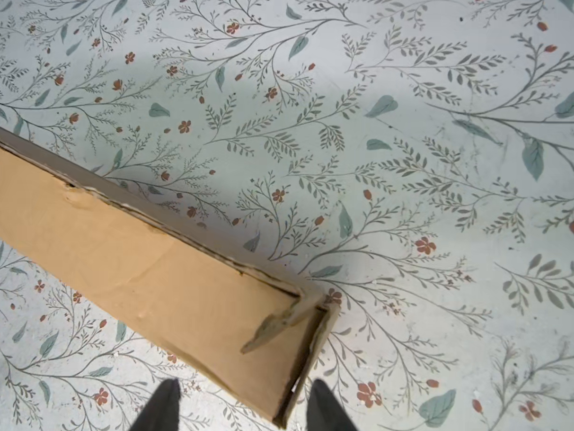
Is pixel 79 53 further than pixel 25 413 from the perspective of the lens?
Yes

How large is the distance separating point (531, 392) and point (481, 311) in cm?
5.8

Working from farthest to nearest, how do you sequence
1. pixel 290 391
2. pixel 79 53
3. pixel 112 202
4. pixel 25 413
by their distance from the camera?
pixel 79 53 > pixel 25 413 > pixel 112 202 > pixel 290 391

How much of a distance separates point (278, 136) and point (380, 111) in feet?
0.34

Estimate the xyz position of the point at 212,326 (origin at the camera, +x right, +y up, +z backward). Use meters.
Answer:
(-0.038, -0.051, -0.154)

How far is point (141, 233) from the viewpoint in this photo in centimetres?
16.6

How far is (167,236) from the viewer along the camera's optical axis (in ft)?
0.54

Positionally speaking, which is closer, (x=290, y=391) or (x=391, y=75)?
(x=290, y=391)

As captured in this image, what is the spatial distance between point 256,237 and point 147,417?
25.0 cm

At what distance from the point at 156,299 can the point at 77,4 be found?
51.6cm

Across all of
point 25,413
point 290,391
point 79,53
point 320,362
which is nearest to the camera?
point 290,391

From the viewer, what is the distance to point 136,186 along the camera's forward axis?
355mm

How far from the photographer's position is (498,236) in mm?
293

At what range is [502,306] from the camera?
279mm

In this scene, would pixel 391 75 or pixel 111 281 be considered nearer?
pixel 111 281

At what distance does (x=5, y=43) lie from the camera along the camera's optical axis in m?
0.46

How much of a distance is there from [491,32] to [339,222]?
0.742ft

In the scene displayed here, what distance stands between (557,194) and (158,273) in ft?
1.04

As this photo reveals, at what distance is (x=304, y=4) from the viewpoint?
38.1 centimetres

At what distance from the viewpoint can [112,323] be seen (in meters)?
0.32

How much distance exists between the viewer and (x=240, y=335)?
0.498 ft

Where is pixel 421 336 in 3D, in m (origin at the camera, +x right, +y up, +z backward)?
(0.108, -0.093, -0.281)

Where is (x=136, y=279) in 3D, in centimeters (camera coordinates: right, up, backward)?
(-8.2, -3.3, -16.4)
